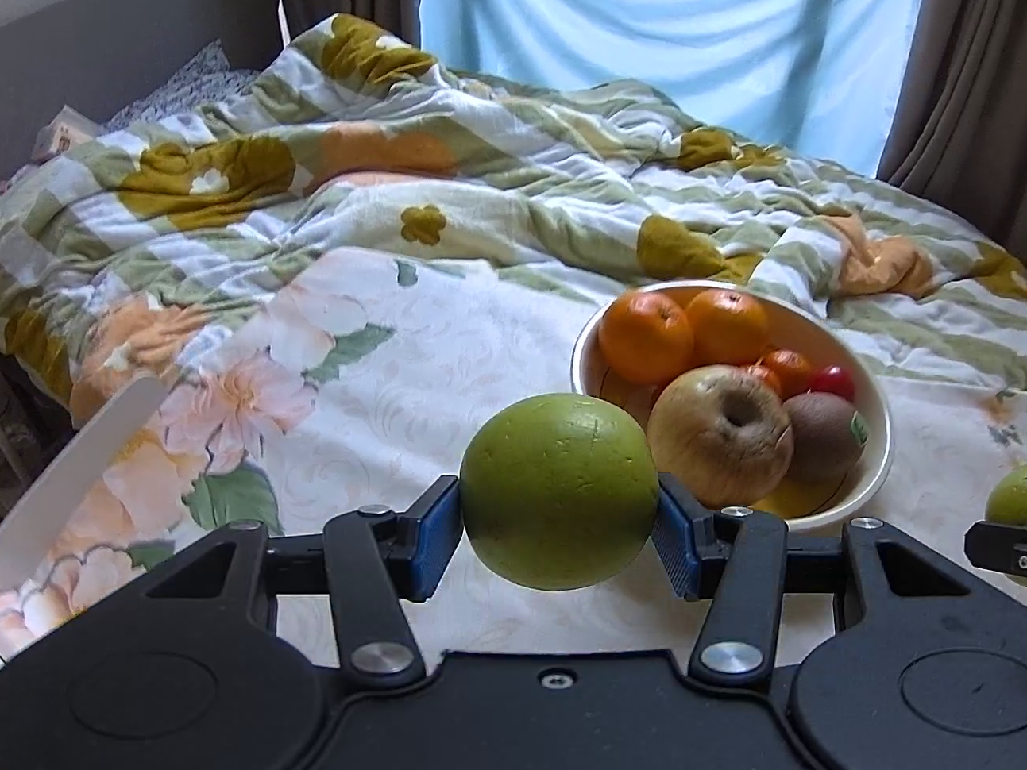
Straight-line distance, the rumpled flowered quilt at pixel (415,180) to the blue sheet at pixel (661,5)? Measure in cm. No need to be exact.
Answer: 90
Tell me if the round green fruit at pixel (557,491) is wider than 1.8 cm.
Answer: yes
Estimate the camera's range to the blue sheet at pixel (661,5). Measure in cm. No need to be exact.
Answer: 129
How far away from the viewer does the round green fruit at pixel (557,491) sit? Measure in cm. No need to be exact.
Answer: 12
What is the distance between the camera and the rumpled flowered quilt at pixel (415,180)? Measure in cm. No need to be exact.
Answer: 83
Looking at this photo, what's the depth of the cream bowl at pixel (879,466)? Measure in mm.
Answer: 286
